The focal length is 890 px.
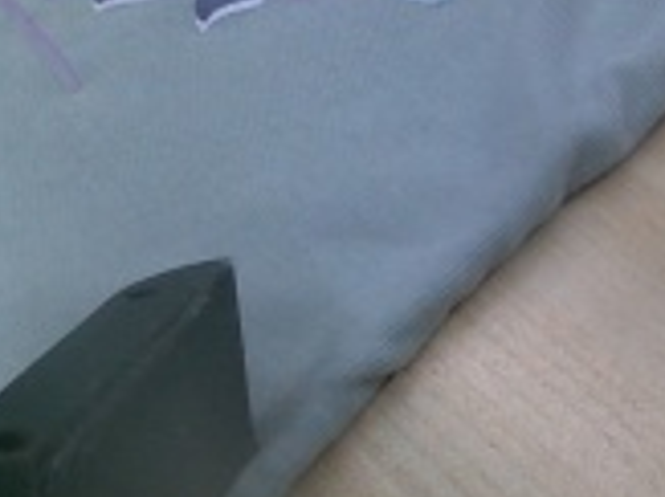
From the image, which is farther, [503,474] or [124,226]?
[124,226]

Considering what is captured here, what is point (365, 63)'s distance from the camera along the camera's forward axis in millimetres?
130

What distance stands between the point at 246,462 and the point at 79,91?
0.206 feet

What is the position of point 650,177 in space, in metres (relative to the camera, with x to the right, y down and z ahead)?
(0.043, -0.010, 0.113)

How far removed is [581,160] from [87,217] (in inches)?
2.59

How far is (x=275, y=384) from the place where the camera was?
0.357 ft

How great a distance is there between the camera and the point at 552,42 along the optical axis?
124mm

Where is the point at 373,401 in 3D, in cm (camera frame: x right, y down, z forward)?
(0.5, 1.8, 10.7)

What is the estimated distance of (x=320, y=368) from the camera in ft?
0.35

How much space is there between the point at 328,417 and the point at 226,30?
0.208ft

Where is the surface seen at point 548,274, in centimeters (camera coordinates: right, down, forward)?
(2.7, 0.3, 11.0)

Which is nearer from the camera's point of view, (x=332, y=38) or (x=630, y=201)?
(x=630, y=201)

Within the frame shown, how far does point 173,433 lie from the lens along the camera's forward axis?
3.06 inches

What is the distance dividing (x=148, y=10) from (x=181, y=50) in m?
0.01

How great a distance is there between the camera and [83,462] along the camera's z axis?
0.218 ft

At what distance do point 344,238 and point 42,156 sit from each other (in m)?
0.04

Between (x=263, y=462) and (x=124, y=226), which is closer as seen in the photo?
(x=263, y=462)

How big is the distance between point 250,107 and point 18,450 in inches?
2.86

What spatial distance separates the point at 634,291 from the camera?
10.6cm

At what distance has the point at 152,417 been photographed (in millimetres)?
75

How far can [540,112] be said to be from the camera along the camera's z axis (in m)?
0.12
